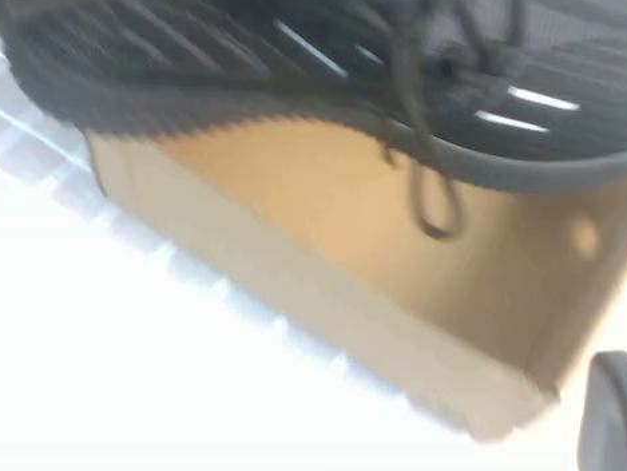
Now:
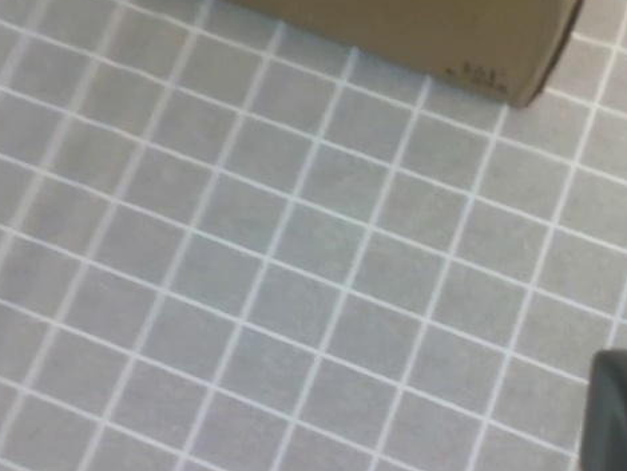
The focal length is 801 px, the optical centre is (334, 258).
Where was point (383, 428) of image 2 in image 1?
out of view
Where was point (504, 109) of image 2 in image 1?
[467, 438]
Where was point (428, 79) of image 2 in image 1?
[403, 393]
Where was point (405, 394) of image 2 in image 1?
out of view
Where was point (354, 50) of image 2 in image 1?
[343, 353]
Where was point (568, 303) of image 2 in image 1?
out of view
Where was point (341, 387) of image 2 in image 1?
out of view
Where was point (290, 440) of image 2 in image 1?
out of view
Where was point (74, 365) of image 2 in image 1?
out of view
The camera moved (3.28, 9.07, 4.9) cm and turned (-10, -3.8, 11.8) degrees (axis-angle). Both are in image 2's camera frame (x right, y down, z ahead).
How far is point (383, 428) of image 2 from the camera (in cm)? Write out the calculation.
Same point in image 1: out of view, so can't triangulate
Depth by eye ≈ 43.5 cm
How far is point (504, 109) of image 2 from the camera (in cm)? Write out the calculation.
Same point in image 1: (467, 438)
Lens distortion: small
Without the rotation = (467, 438) rotated by (10, 3.8, -11.8) degrees = (538, 262)
Shift in y = 262 - 109 = 153 px
Pixels from centre = 262 - 258 = 4 px
Depth = (focal length · move down - pixels from centre · move ahead) / shift = (801 · 9.07 - 4 · 4.9) / 153 = (7265.07 - 19.6) / 153 = 7245.47 / 153 = 47.4 cm
